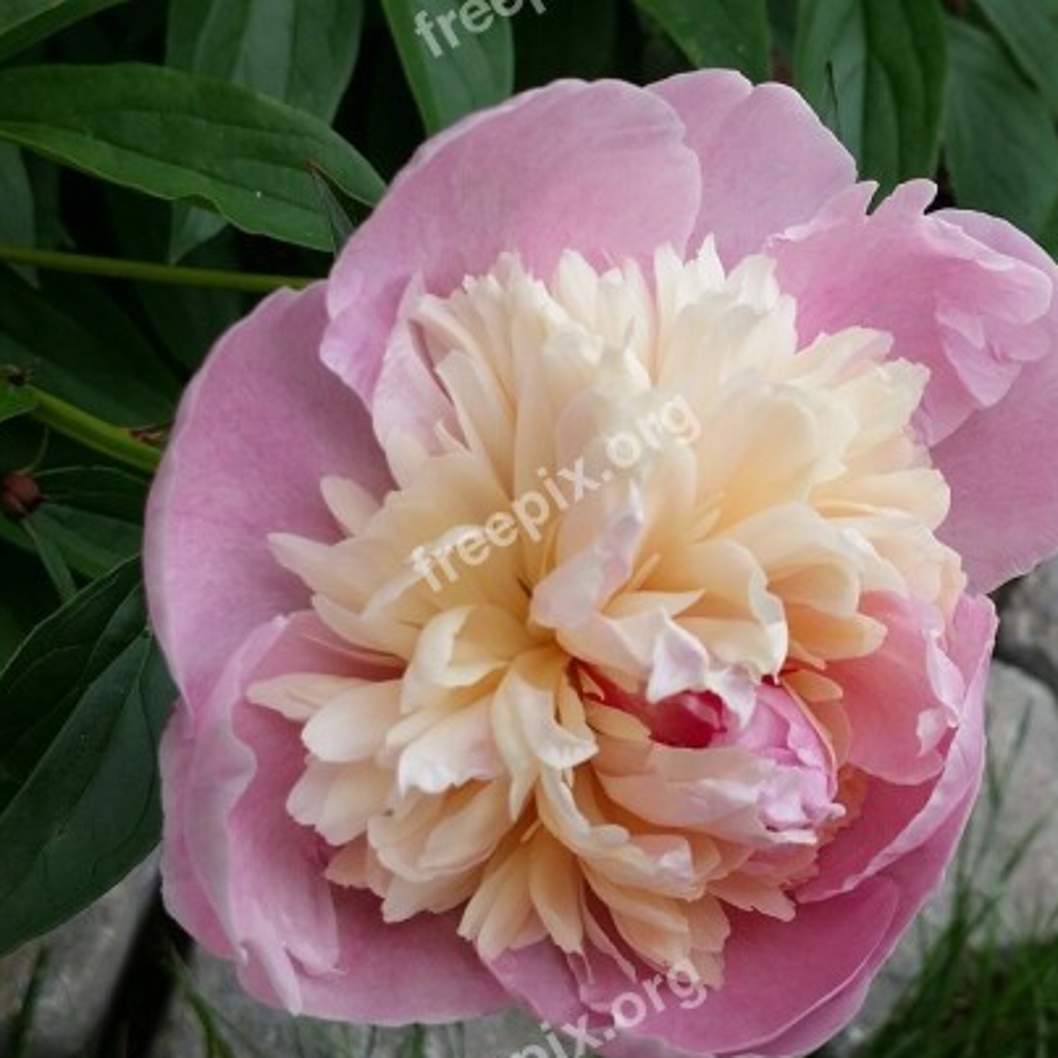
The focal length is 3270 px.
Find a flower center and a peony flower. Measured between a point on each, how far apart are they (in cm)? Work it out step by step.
Flower center: pixel (615, 610), depth ≈ 43.4 cm
Peony flower: pixel (613, 576), depth ≈ 42.8 cm
Difference across the image ≈ 0.5 cm
Depth difference = 43.4 − 42.8 = 0.6 cm
Distance = √(difference across the image² + depth difference²) = √(0.5² + 0.6²) = 0.8 cm
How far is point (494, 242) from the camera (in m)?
0.45
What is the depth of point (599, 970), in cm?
45.6
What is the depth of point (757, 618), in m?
0.43
